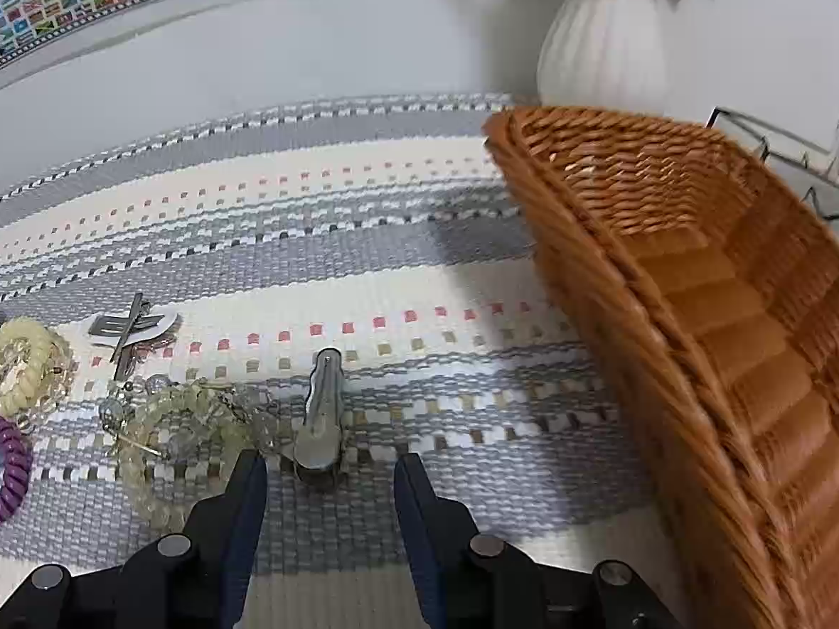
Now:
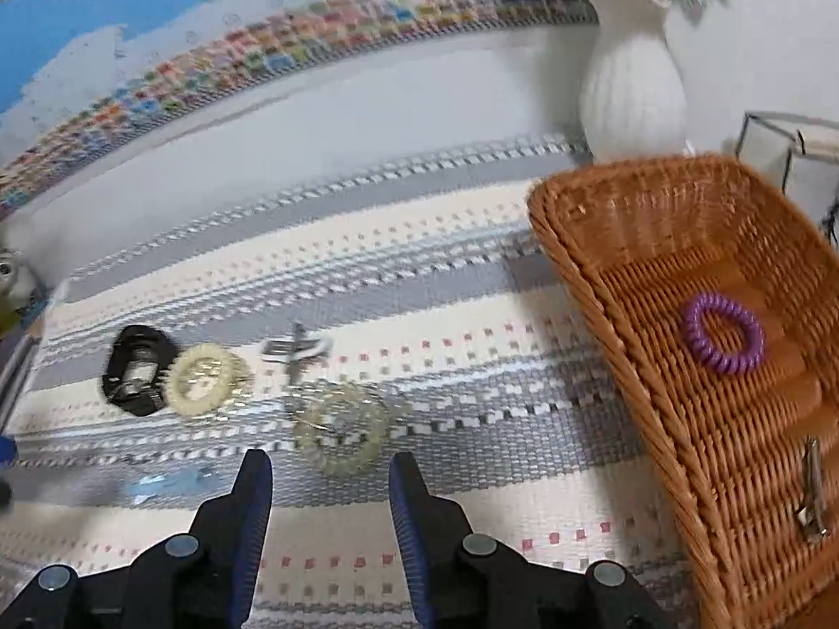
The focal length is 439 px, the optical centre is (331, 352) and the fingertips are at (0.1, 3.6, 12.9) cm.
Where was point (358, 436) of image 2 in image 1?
[207, 466]
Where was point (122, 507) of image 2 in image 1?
out of view
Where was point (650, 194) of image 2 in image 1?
[634, 154]
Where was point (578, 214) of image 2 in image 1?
[549, 159]
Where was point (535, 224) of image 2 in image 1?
[499, 158]
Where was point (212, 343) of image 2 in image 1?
[35, 318]
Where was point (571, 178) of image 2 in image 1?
[543, 112]
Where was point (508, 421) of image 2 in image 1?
[443, 454]
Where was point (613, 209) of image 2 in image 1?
[591, 162]
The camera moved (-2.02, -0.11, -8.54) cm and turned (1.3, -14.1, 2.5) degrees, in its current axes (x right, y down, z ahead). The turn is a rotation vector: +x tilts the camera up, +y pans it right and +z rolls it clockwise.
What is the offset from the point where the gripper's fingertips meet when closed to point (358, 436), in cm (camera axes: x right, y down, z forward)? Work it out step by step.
Match in image 1: (207, 466)
Lens distortion: too large to triangulate
Depth by eye ≈ 23.5 cm
Right of the camera = (x - centre x) · depth / focal length = (358 - 331) · 23.5 / 439 = 1.4 cm
Down from the camera = (y - centre y) · depth / focal length = (436 - 352) · 23.5 / 439 = 4.5 cm
From the fingertips = (right, down, depth) - fingertips = (1.4, 4.5, 23.5) - (0.1, 3.6, 12.9) = (1.3, 0.9, 10.6) cm
Between the fingers? no
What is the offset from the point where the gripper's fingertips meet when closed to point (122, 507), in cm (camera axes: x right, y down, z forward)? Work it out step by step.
Match in image 1: out of view, so can't triangulate
Depth by eye ≈ 25.6 cm
Right of the camera ≈ -13.9 cm
Down from the camera ≈ 10.4 cm
From the fingertips = (right, down, depth) - fingertips = (-13.9, 10.4, 25.6) - (0.1, 3.6, 12.9) = (-14.0, 6.8, 12.7) cm
Between the fingers? no
